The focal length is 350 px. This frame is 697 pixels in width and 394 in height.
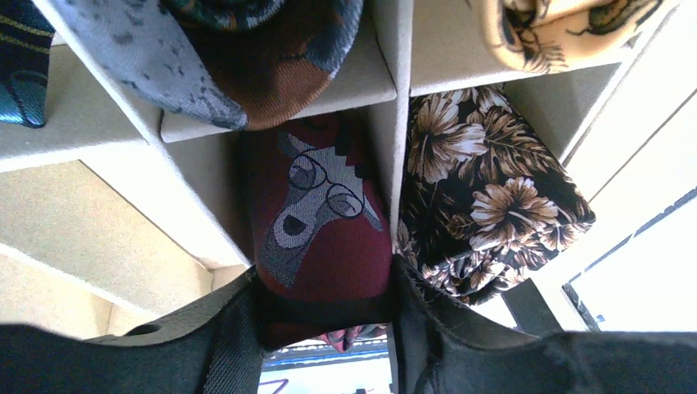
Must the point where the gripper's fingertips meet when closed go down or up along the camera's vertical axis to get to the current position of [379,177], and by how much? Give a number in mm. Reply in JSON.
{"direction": "up", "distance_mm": 33}

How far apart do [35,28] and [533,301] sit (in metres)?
0.247

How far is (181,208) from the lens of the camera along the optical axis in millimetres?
169

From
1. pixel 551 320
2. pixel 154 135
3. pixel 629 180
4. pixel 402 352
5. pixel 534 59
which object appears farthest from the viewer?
pixel 551 320

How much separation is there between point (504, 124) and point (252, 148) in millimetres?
80

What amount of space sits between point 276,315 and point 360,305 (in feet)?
0.083

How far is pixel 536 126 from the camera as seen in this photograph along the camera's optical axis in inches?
4.99

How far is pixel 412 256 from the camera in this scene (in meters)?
0.126

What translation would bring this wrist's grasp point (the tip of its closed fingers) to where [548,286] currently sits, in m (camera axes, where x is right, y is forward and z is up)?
(0.121, 0.056, -0.025)

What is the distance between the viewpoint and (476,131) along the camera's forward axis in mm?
109

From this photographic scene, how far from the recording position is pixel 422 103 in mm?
116

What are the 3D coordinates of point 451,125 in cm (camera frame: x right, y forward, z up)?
(3.1, 11.1, 2.3)

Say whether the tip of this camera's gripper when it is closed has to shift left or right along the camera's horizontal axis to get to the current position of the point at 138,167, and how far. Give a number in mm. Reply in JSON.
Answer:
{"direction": "left", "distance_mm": 79}

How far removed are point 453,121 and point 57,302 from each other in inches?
8.43

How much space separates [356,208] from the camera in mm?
106

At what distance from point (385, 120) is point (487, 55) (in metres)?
0.029

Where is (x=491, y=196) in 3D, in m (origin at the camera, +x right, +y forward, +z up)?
(0.040, 0.104, 0.001)

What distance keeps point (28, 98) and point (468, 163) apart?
0.112 m

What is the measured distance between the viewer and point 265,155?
11.0cm

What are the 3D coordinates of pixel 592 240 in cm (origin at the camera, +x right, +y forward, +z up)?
(11.0, 16.2, -1.8)

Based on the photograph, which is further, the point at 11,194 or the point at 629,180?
the point at 629,180

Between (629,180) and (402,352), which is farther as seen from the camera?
(629,180)

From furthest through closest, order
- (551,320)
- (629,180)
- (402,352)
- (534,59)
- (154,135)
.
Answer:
(551,320) > (629,180) > (402,352) > (154,135) > (534,59)

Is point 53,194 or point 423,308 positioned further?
point 53,194

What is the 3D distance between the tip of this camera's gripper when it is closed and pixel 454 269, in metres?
0.054

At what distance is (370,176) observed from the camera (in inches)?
4.45

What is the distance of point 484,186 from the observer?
0.105m
